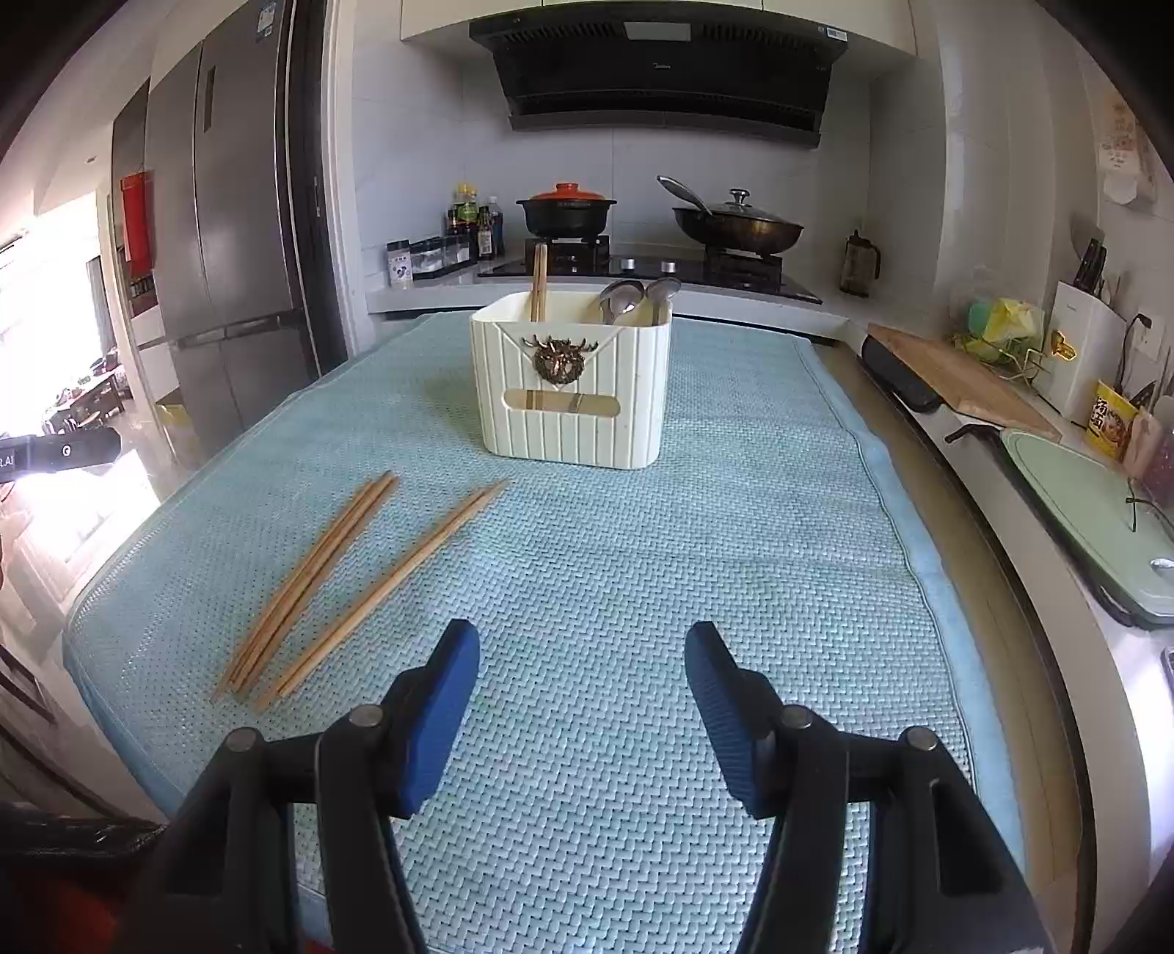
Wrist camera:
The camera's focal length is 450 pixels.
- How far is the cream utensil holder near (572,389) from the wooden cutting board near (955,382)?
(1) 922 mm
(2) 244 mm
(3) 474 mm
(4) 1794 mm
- 3
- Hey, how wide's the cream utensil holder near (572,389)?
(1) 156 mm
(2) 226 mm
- 1
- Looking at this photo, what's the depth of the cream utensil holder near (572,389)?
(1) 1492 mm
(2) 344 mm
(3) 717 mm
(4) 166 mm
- 2
